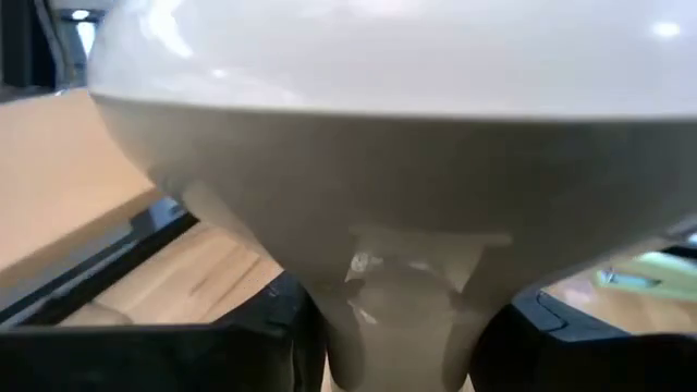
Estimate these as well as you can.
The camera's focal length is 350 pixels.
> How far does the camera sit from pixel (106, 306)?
Depth: 41.9 centimetres.
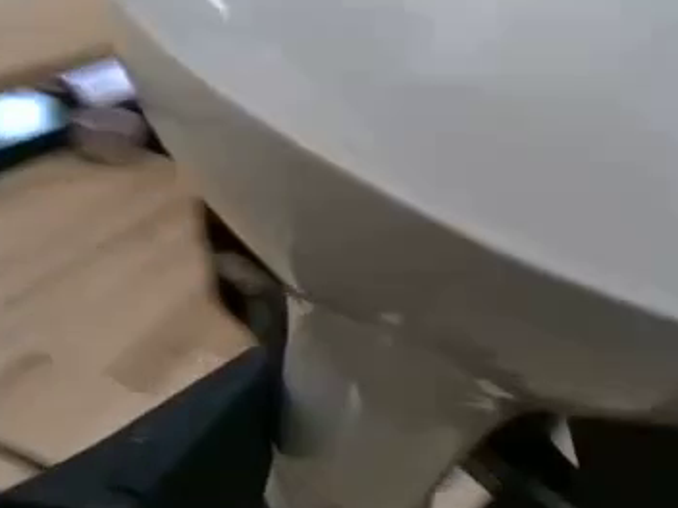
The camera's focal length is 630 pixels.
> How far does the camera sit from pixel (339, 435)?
Depth: 8.9 centimetres.
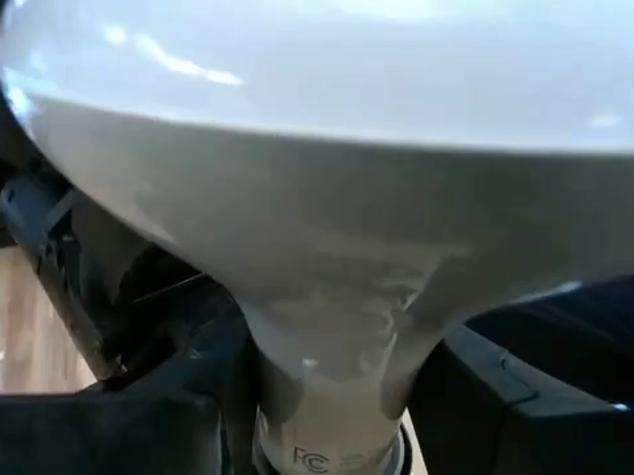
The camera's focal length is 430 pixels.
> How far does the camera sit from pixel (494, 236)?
Depth: 4.9 centimetres.
